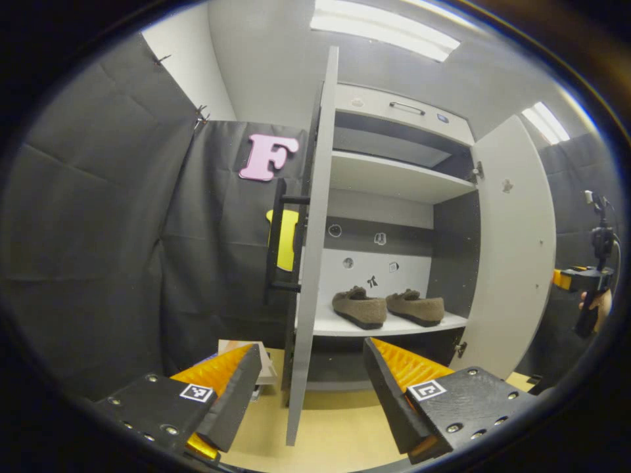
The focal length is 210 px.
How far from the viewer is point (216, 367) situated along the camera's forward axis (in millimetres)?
95

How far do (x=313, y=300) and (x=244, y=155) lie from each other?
42.78 inches

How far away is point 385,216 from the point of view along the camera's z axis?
76.1cm

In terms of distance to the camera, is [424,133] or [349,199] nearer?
[424,133]

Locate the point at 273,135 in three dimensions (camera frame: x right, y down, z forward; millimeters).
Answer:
(-240, -671, 1082)

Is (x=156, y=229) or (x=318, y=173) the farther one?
(x=156, y=229)

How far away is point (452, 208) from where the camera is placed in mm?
652

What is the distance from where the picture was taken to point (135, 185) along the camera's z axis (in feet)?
2.046

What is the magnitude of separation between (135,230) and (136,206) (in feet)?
0.382

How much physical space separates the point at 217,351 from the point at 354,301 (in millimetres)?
882

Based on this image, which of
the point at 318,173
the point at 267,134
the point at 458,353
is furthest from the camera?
the point at 267,134

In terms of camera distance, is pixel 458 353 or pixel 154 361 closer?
pixel 458 353

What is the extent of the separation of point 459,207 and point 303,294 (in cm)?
70.0

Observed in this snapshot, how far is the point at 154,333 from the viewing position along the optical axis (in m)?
0.700

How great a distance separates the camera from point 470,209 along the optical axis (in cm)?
54.8

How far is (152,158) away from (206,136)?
39.6 centimetres

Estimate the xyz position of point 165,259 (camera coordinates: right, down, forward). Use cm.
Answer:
(-73.7, 12.4, 83.9)

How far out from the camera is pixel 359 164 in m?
0.541

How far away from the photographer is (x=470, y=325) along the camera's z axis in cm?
43.6

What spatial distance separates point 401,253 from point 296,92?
2.319 metres

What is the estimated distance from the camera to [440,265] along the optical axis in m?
0.694

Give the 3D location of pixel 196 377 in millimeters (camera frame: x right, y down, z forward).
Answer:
(-66, 90, 78)

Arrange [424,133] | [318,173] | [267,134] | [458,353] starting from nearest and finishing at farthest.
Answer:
[318,173]
[458,353]
[424,133]
[267,134]
